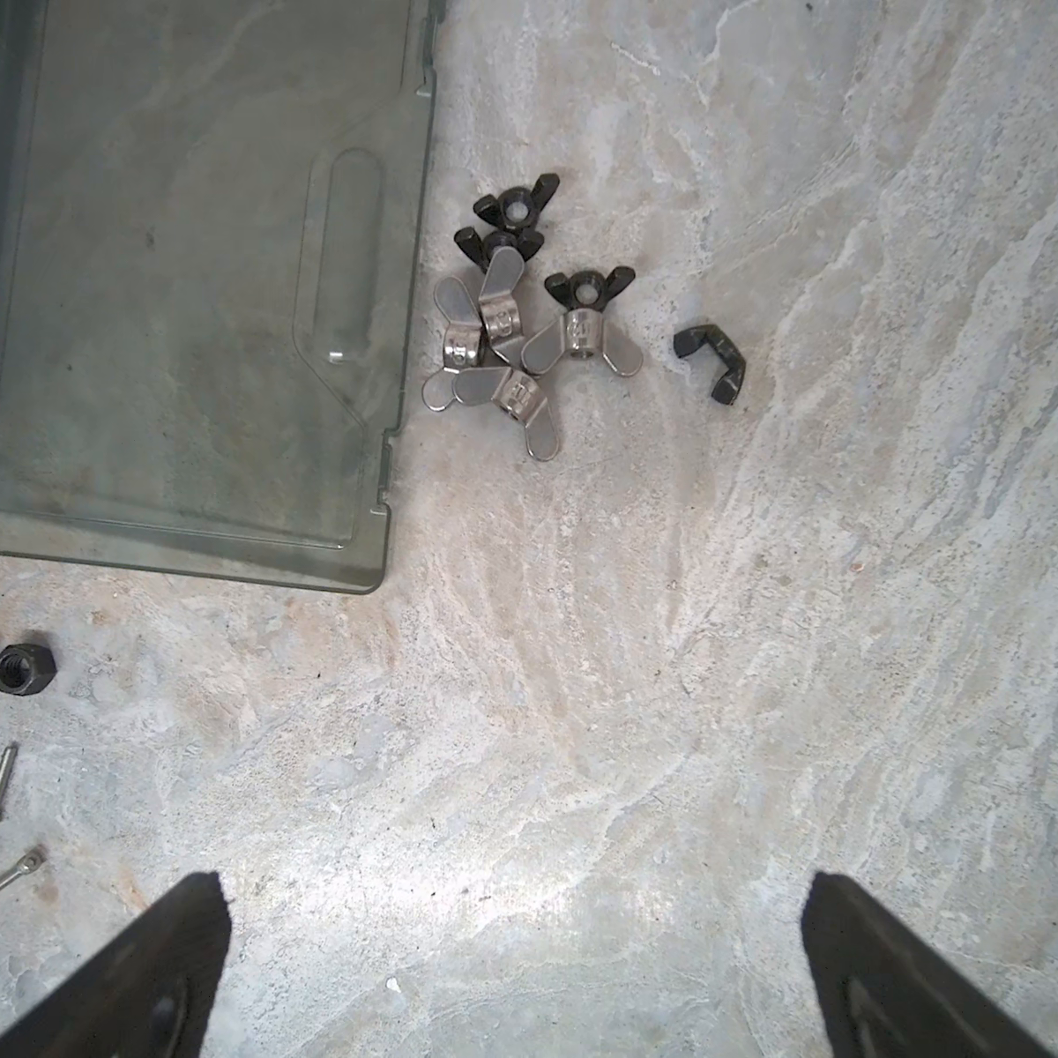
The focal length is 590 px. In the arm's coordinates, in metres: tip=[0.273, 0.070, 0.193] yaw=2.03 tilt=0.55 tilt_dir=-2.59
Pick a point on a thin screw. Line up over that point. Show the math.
Thin screw: pixel (8, 758)
Where the gripper would land: (527, 716)
Error right in the picture ≈ -0.247 m
Error up in the picture ≈ -0.019 m
Picture right, in the arm's axes = (cos(yaw), sin(yaw)) = (cos(2.03), sin(2.03)) = (-0.443, 0.896)
Picture up, in the arm's axes = (-sin(yaw), cos(yaw)) = (-0.896, -0.443)
Move = error right · picture right + error up · picture up = -0.247 · (-0.443, 0.896) + (-0.019) · (-0.896, -0.443) = (0.126, -0.213) m
Goal = tip + move = (0.273, 0.070) + (0.126, -0.213) = (0.399, -0.143) m
Length of the move = √(0.126² + (-0.213)²) = 0.247 m
Lined up before moving (within 0.02 m)? 0.247 ≥ 0.02, so no
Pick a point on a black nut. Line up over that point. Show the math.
Black nut: pixel (26, 666)
Where the gripper would land: (527, 716)
Error right in the picture ≈ -0.241 m
Error up in the picture ≈ 0.022 m
Picture right, in the arm's axes = (cos(yaw), sin(yaw)) = (cos(2.03), sin(2.03)) = (-0.443, 0.896)
Picture up, in the arm's axes = (-sin(yaw), cos(yaw)) = (-0.896, -0.443)
Move = error right · picture right + error up · picture up = -0.241 · (-0.443, 0.896) + 0.022 · (-0.896, -0.443) = (0.087, -0.226) m
Goal = tip + move = (0.273, 0.070) + (0.087, -0.226) = (0.360, -0.156) m
Length of the move = √(0.087² + (-0.226)²) = 0.242 m
Lined up before moving (within 0.02 m)? 0.242 ≥ 0.02, so no
